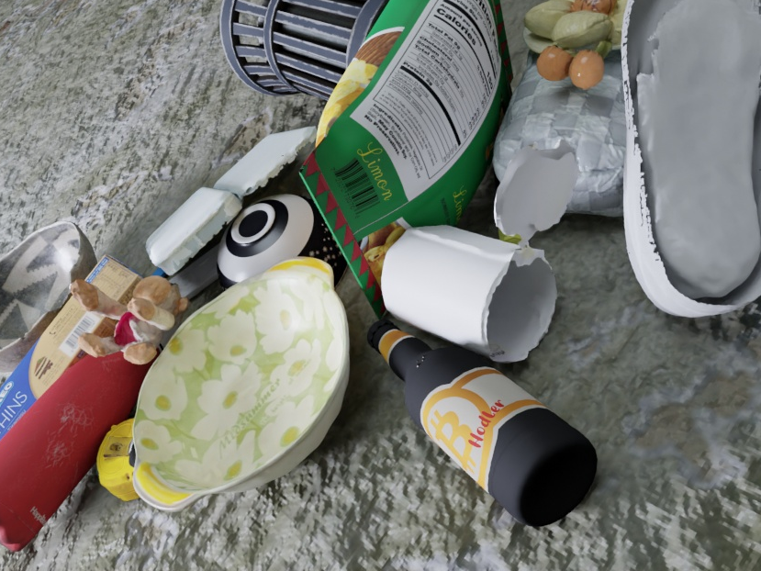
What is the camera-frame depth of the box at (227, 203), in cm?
80.6
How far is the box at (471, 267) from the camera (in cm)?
56.3
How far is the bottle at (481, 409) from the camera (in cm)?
52.8
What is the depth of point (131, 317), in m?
0.67
